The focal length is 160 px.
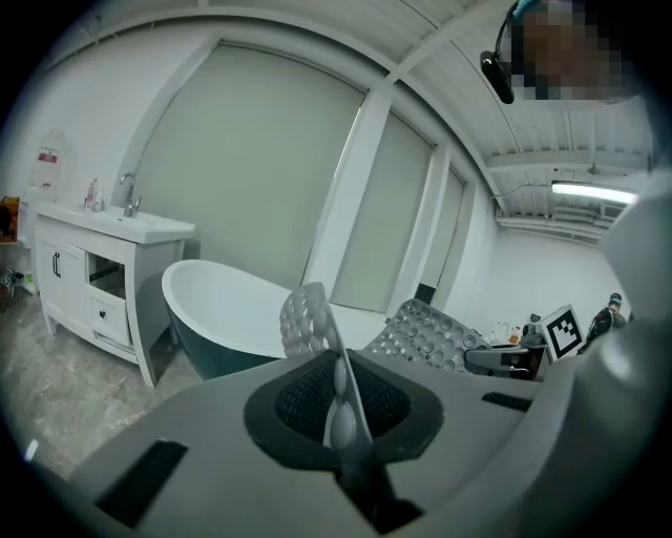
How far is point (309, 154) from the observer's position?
3.373ft

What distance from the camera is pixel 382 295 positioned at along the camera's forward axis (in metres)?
1.61

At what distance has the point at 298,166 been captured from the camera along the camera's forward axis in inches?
40.31

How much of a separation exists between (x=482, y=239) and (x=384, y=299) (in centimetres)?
196.6

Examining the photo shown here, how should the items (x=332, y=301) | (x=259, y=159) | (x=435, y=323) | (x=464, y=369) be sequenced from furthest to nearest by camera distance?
1. (x=332, y=301)
2. (x=259, y=159)
3. (x=435, y=323)
4. (x=464, y=369)

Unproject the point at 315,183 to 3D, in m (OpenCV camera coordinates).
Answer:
(-0.154, -0.647, 1.098)

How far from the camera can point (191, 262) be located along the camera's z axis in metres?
0.58

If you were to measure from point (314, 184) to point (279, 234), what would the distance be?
458 mm

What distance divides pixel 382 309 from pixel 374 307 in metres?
0.12

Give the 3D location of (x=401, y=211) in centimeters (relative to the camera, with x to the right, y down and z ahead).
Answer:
(65.4, -57.9, 146.9)

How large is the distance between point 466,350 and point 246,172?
134.0 cm

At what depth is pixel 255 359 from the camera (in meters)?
0.35

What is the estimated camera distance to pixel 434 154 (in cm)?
143.9

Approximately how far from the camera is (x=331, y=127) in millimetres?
1026

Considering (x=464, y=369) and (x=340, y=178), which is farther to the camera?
(x=340, y=178)

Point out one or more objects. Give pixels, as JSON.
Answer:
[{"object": "bath mat", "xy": [310, 321]}]

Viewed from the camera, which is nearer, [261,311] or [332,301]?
[261,311]

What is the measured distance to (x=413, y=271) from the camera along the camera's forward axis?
4.931ft
